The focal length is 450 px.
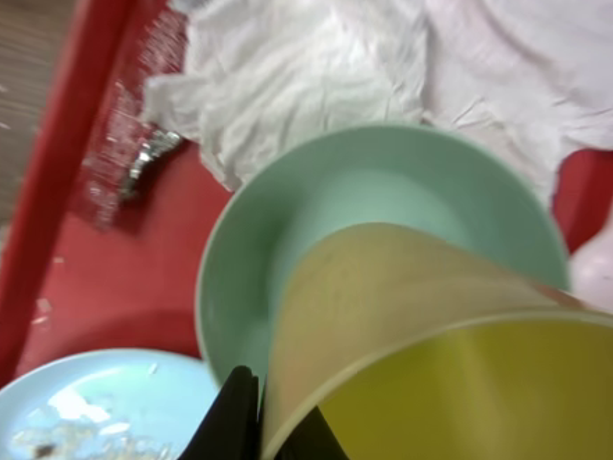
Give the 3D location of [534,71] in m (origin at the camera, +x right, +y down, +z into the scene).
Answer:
(0.086, -0.060, 0.177)

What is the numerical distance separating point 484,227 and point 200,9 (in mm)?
132

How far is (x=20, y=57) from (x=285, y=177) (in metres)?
0.135

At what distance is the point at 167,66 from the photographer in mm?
168

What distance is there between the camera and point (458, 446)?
0.433 feet

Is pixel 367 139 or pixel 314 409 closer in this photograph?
pixel 314 409

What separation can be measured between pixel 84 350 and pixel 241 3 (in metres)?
0.163

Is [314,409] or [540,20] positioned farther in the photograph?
[540,20]

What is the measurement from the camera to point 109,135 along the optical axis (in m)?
0.171

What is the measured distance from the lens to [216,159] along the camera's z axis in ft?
0.565

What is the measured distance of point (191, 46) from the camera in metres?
0.165

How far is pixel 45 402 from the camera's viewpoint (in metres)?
0.195

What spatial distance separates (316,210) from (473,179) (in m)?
0.059

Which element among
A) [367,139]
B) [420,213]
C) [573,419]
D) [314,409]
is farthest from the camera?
[420,213]

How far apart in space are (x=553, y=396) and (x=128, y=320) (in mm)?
161

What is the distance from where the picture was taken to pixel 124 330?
0.644 ft

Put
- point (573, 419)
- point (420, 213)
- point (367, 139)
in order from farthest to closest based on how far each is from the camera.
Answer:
point (420, 213)
point (367, 139)
point (573, 419)

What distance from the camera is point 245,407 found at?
0.238 feet

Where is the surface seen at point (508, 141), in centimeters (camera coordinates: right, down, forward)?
(7.6, -3.4, 17.8)

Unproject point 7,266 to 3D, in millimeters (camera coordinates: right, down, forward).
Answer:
(-125, 15, 177)

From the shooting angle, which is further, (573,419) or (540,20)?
(540,20)

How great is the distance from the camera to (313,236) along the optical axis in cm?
18.6

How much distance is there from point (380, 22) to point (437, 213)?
0.073 m
